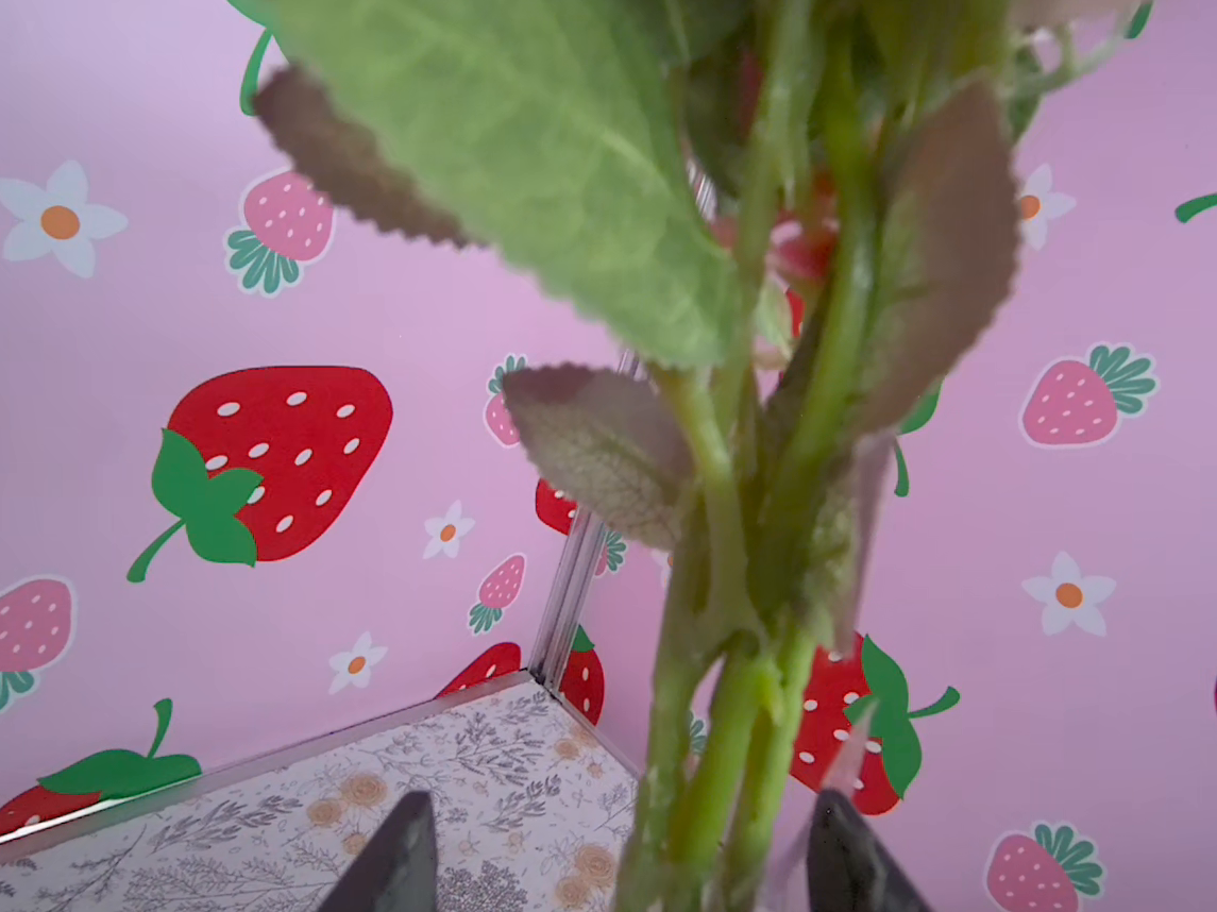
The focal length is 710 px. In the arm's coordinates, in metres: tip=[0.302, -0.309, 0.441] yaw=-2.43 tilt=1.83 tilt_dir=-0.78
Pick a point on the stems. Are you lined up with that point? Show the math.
Stems: pixel (723, 744)
Going straight down, the gripper lands at: (632, 815)
Gap right in the image ~ 0.007 m
Gap up in the image ~ -0.006 m (measured parallel to the ground, though from here the point appears above the landing spot)
Image right, in the arm's axes = (cos(yaw), sin(yaw)) = (cos(-2.43), sin(-2.43)) = (-0.757, -0.653)
Image up, in the arm's axes = (-sin(yaw), cos(yaw)) = (0.653, -0.757)
Move = gap right * image right + gap up * image up = 0.007 * (-0.757, -0.653) + (-0.006) * (0.653, -0.757) = (-0.009, 0.000) m
New position = tip + move = (0.302, -0.309) + (-0.009, 0.000) = (0.293, -0.309) m
Distance to move = sqrt((-0.009)**2 + 0.000**2) = 0.009 m
Lined up (within 0.02 m)? 0.009 < 0.02, so yes
